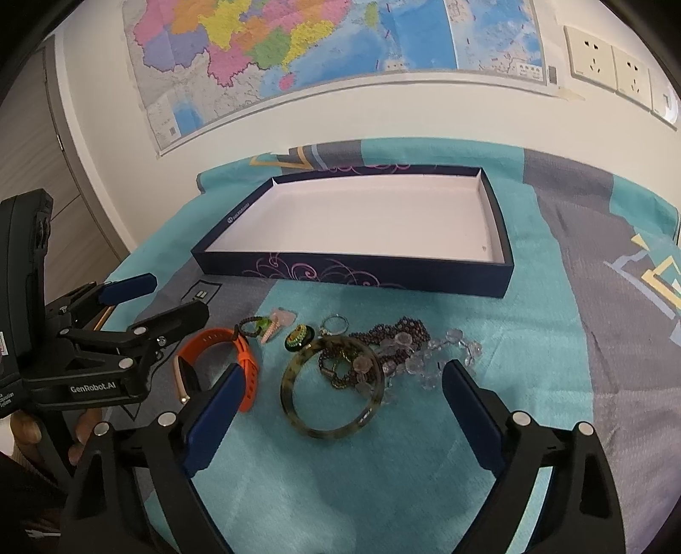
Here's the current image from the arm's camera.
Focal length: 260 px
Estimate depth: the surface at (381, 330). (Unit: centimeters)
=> 16.7 cm
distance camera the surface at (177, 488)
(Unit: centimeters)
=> 3.9 cm
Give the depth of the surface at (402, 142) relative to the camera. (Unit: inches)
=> 13.5 in
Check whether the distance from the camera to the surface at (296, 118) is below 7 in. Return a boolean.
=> false
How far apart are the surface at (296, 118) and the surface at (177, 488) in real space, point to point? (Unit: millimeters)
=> 498 mm
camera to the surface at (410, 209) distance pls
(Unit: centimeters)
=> 26.5 cm
